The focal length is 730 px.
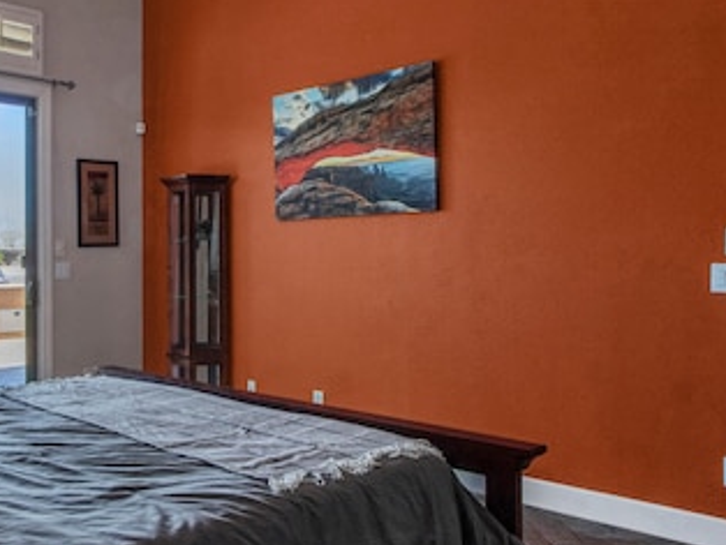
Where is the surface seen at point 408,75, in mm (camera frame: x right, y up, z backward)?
(223, 1100, -4087)

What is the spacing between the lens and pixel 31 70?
4.71 m

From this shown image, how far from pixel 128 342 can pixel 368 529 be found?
418cm

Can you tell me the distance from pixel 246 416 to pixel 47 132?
3482mm

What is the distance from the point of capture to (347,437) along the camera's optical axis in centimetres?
204

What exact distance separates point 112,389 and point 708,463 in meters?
2.49

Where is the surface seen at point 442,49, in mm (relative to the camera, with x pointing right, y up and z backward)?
(403, 1209, -4005)

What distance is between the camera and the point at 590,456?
143 inches

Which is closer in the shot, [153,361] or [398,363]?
[398,363]

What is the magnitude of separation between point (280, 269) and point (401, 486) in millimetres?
3059

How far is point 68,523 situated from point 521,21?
3.25 m

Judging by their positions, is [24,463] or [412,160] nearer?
[24,463]

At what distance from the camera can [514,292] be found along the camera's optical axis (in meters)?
3.81

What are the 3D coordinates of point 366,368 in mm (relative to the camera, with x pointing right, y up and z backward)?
(-10, -556, -4351)

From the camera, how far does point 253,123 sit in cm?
484

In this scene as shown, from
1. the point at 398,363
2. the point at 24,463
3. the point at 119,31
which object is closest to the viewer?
the point at 24,463

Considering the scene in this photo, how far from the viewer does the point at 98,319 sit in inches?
204

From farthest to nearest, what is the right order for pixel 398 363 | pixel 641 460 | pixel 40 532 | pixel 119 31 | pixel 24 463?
pixel 119 31 > pixel 398 363 > pixel 641 460 > pixel 24 463 > pixel 40 532

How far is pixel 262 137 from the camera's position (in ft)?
15.7

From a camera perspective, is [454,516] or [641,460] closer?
[454,516]

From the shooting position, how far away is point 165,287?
5413mm

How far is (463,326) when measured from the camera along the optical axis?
3.97 m

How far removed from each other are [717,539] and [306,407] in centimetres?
197
